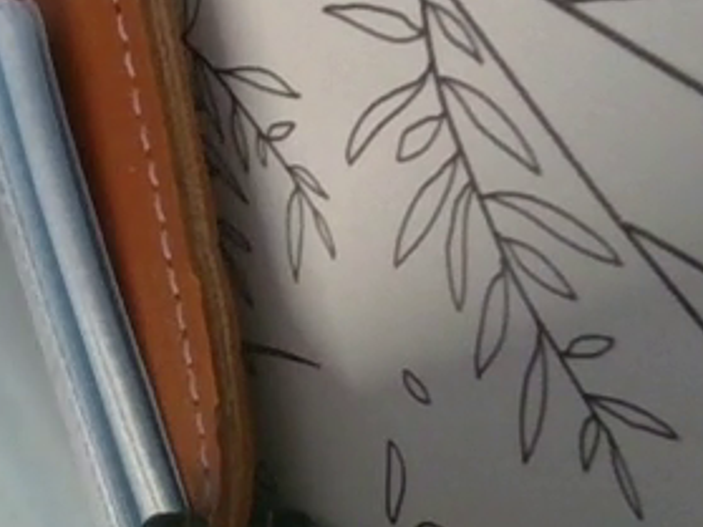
depth order the spot at pixel [137, 437] vs the spot at pixel [487, 195] - farther: The spot at pixel [137, 437].
the spot at pixel [94, 477] depth (from camera): 9.9 cm.
the spot at pixel [177, 84] distance to camera: 8.6 cm.
Distance (the spot at pixel [137, 437], the spot at pixel [64, 132]): 2.7 cm.
the spot at pixel [278, 160] depth: 8.5 cm.
distance camera to the spot at pixel [444, 472]: 8.3 cm.
